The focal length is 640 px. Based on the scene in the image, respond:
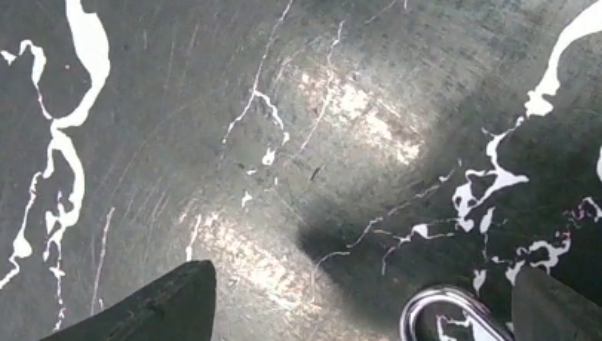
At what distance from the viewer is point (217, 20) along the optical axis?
0.172 m

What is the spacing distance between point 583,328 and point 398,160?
6.9 cm

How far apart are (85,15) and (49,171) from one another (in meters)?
0.048

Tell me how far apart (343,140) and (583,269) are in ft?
0.214

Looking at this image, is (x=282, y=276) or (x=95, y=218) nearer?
(x=282, y=276)

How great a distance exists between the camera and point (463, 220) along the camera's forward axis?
0.151 metres

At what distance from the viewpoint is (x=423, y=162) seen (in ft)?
0.503

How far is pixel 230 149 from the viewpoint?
0.175 meters

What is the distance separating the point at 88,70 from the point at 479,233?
119mm

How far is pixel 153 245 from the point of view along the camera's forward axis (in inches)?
7.48

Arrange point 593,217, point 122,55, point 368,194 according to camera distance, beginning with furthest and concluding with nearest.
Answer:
1. point 122,55
2. point 368,194
3. point 593,217

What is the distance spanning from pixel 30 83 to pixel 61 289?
63 mm

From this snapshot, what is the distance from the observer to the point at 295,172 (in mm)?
168

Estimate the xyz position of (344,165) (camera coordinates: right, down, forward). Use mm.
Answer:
(11, -1, 162)

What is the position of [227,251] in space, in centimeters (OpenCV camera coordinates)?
(-2.0, 2.2, 17.9)

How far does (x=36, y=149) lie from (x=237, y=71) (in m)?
0.074

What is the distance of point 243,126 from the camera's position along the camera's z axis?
0.567 feet

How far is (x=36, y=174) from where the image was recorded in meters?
0.205

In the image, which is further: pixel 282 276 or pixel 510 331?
pixel 282 276

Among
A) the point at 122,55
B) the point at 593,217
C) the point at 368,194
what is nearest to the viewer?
the point at 593,217

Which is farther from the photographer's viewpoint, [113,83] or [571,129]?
[113,83]

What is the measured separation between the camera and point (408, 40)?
0.151 m

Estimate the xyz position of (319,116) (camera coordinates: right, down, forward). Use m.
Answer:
(0.005, -0.014, 0.163)
